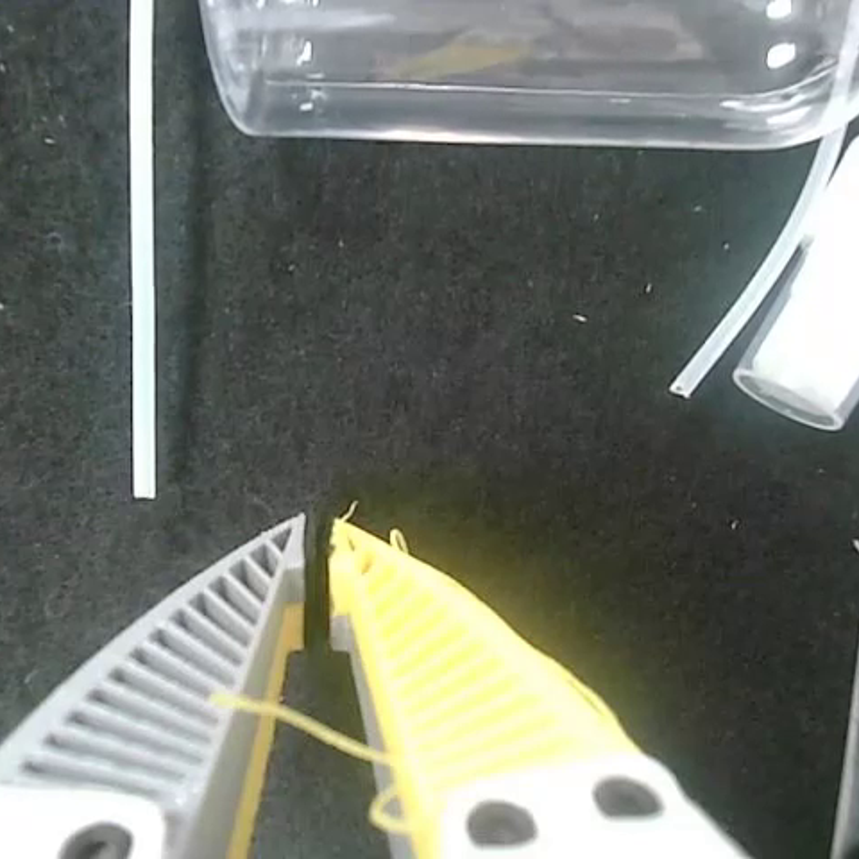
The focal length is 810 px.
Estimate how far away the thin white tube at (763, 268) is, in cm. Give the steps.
Physical span ≈ 4.9 cm
Edge pixels: (685, 396), (844, 139)
Apparent span = √((844 − 685)² + (396 − 139)²) = 302 px
Depth = focal length × physical span / apparent span = 810 × 4.9 / 302 = 13.1 cm
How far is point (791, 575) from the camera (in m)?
0.14
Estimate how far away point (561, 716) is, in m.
0.09
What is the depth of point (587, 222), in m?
0.14
